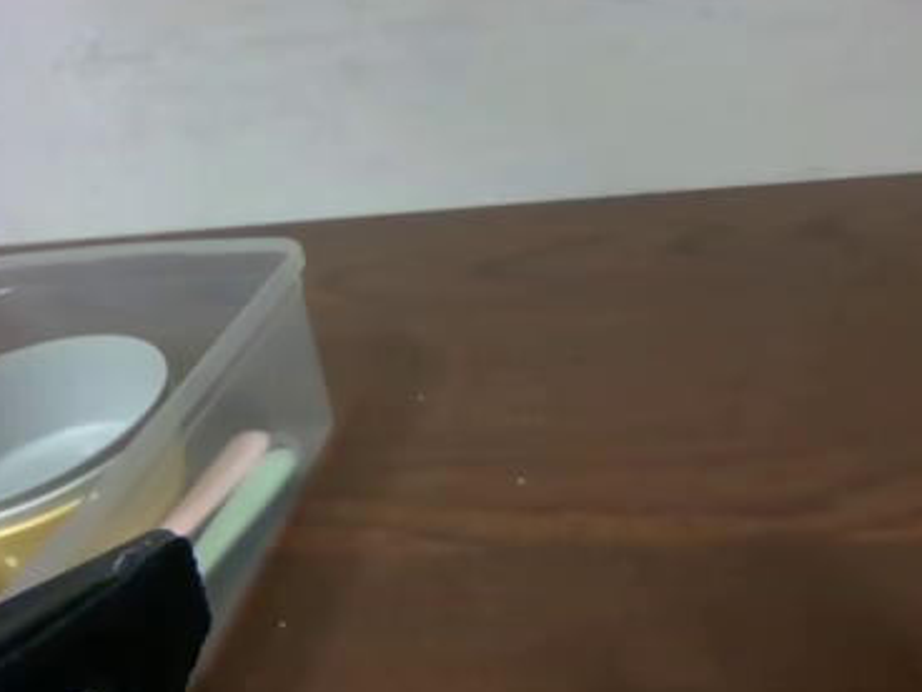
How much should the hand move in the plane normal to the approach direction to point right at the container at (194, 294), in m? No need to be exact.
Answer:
left 0.19m, then down 0.08m
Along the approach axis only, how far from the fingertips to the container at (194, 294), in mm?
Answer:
approximately 283mm
